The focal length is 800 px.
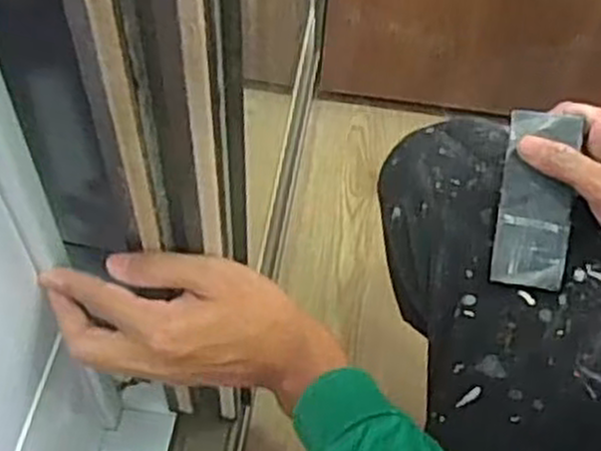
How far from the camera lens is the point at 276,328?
1.558 feet

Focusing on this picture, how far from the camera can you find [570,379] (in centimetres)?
49.4

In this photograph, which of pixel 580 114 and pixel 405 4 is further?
pixel 405 4

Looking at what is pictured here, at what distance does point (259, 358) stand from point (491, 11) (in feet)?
2.003

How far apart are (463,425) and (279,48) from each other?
0.626m

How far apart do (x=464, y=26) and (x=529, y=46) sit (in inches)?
3.29

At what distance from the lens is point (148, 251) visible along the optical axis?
0.479 meters

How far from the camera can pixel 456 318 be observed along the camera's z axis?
0.541 m

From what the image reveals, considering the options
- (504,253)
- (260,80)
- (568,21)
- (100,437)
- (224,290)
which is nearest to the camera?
(224,290)

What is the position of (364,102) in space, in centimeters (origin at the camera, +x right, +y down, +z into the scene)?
(8.7, -16.8, 109.0)

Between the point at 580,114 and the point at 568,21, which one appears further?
the point at 568,21

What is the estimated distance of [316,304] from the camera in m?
0.933

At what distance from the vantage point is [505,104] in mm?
1030

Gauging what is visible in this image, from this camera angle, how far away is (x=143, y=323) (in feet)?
1.508

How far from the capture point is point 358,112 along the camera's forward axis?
109.0cm

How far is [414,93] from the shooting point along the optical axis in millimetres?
1048

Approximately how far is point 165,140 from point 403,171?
23.8cm

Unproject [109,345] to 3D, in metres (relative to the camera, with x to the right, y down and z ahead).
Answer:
(-0.113, 0.071, 0.474)

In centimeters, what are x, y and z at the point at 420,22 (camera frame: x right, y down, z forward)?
(14.3, -24.2, 94.9)

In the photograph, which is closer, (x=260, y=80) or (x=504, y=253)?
(x=504, y=253)

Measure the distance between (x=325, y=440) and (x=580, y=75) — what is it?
704 mm

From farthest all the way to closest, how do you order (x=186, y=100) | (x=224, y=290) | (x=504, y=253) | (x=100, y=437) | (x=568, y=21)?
(x=568, y=21)
(x=100, y=437)
(x=504, y=253)
(x=224, y=290)
(x=186, y=100)

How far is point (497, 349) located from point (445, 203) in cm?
11.5
